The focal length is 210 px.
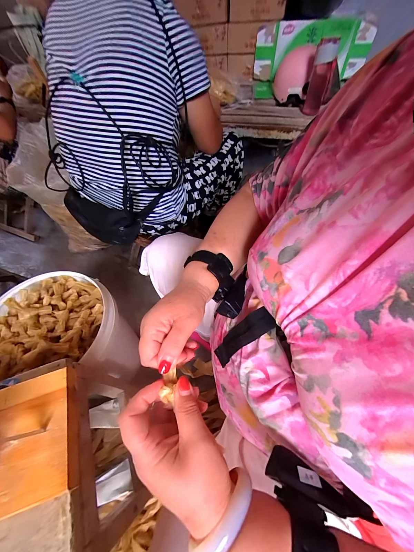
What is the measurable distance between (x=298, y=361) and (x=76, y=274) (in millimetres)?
568

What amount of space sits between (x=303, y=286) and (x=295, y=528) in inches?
7.75

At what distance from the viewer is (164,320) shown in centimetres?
23.7

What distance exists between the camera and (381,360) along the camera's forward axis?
0.146m

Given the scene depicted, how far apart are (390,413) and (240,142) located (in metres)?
0.852

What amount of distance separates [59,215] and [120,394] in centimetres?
68.6

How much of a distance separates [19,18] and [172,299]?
1642 mm

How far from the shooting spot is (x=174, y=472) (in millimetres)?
170

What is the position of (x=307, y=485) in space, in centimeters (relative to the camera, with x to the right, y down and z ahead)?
(9.7, 20.1, 20.4)

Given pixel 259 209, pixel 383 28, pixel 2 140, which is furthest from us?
pixel 383 28

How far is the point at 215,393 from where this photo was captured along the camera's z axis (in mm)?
694

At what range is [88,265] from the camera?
98.9 cm

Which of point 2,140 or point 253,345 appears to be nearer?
point 253,345

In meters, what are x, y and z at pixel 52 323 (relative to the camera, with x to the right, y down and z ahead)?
(-0.343, 0.105, 0.471)

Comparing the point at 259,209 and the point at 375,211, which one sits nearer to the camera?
the point at 375,211

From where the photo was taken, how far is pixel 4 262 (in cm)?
101.4

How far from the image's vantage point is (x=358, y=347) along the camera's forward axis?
15.8 centimetres

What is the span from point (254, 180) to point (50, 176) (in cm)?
71.2

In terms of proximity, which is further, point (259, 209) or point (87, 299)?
point (87, 299)

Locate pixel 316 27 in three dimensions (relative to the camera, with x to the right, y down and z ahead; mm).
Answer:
(562, -1278, 1090)

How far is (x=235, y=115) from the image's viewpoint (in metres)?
0.990

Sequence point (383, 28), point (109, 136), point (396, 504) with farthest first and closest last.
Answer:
point (383, 28) → point (109, 136) → point (396, 504)

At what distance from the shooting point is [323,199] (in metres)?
0.192
